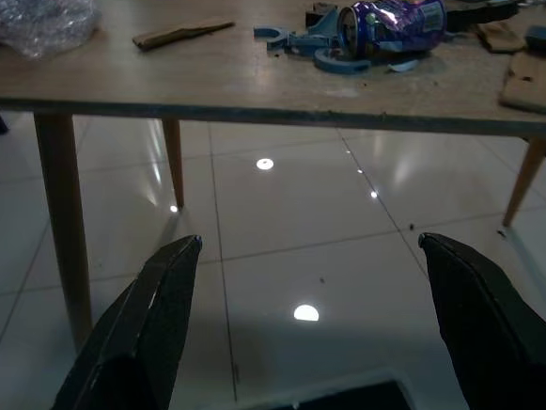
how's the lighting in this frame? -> It's fairly dim, with bright light reflections showing on the glossy floor.
Depth to the crushed purple can near 395,23, please. -> 0.392 metres
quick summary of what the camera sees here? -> Two dark gripper fingers point toward a wooden table holding a crumpled purple can, blue pieces, wood scraps and clear plastic, with a shiny tiled floor below.
As seen in the photo, which lies farther from the camera: the spot at 400,225 or the spot at 52,64? -> the spot at 400,225
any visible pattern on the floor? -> Yes, thin dark lines divide it into a grid of large, shiny pale tiles.
What's the camera's distance to the spot at 376,86? -> 0.391 metres
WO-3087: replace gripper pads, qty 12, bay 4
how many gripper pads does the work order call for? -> 12 gripper pads
